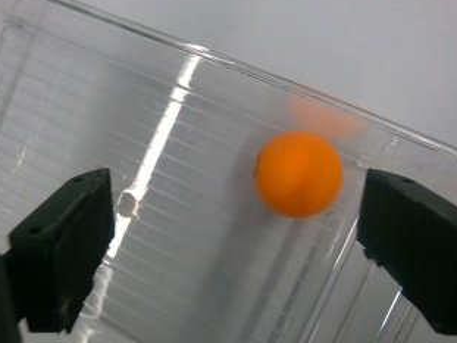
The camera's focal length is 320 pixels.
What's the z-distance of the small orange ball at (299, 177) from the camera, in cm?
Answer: The small orange ball at (299, 177) sits about 13.6 cm away.
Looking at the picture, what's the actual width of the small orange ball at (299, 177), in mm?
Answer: The small orange ball at (299, 177): about 37 mm.
